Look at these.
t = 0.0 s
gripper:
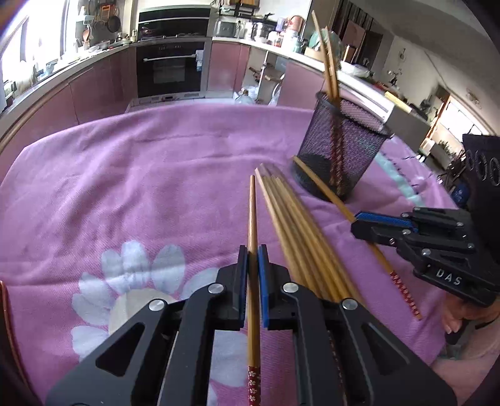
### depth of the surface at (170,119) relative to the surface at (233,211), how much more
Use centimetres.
6.5 cm

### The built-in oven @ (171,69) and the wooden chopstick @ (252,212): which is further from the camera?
The built-in oven

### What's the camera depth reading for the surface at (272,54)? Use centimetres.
119.8 cm

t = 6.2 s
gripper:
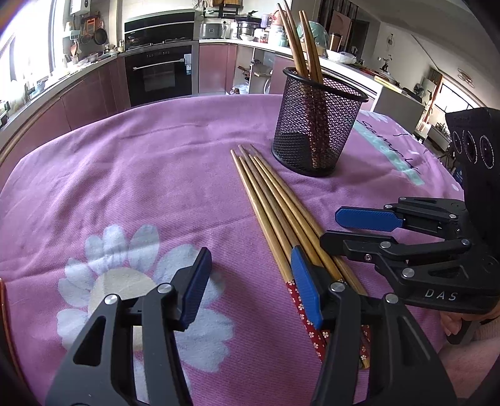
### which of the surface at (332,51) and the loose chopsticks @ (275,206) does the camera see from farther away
The surface at (332,51)

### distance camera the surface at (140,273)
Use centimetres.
10.5 cm

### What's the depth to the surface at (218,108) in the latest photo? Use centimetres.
25.6 cm

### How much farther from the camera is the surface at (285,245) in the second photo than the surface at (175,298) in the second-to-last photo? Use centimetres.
2.1 cm

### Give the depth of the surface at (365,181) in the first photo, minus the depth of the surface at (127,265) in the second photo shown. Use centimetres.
12.8 cm

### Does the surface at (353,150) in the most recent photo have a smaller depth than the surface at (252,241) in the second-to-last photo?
No

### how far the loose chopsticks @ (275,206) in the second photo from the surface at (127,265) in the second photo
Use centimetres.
12.0 cm

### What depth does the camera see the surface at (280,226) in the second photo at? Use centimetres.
13.9 cm

